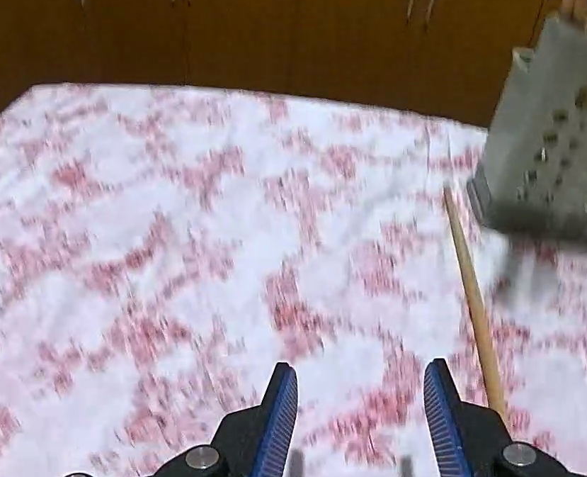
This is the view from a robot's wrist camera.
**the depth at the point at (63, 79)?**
The camera is 149.2 centimetres from the point at (63, 79).

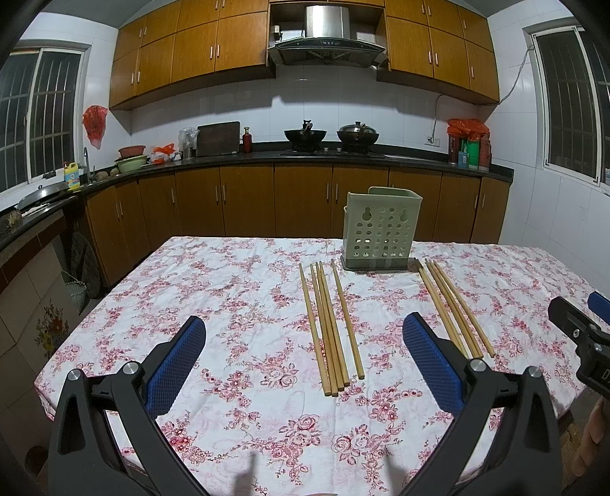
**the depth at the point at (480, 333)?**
The camera is 25.3 centimetres from the point at (480, 333).

